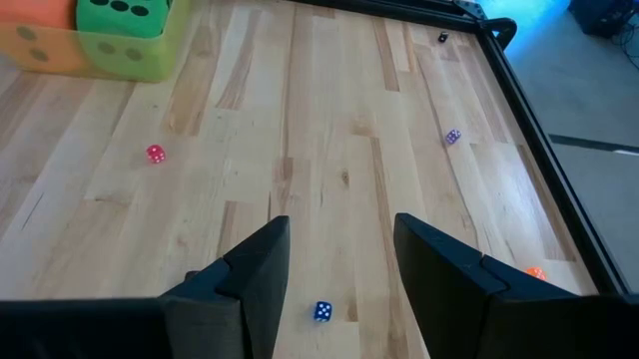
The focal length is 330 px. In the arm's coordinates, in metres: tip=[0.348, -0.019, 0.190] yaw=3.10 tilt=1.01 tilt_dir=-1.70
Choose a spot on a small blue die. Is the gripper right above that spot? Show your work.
Small blue die: pixel (322, 311)
Where the gripper would land: (297, 343)
Offset right in the picture: about 0.020 m
Offset up in the picture: about 0.023 m
Picture right, in the arm's axes = (cos(yaw), sin(yaw)) = (cos(3.10), sin(3.10)) = (-0.999, 0.042)
Picture up, in the arm's axes = (-sin(yaw), cos(yaw)) = (-0.042, -0.999)
Move = offset right * picture right + offset up * picture up = 0.020 * (-0.999, 0.042) + 0.023 * (-0.042, -0.999) = (-0.021, -0.022) m
Goal = tip + move = (0.348, -0.019) + (-0.021, -0.022) = (0.327, -0.041) m
Distance to move = sqrt((-0.021)^2 + (-0.022)^2) = 0.030 m
Lined up (within 0.02 m)? 0.030 >= 0.02, so no
